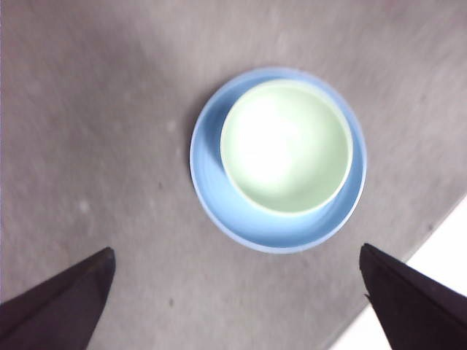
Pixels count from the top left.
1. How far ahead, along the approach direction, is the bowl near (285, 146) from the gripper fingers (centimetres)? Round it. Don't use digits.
Twenty-seven centimetres
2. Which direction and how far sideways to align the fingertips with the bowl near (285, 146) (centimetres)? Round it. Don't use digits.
Right: five centimetres
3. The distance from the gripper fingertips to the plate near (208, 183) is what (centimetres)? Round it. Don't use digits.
Twenty-five centimetres
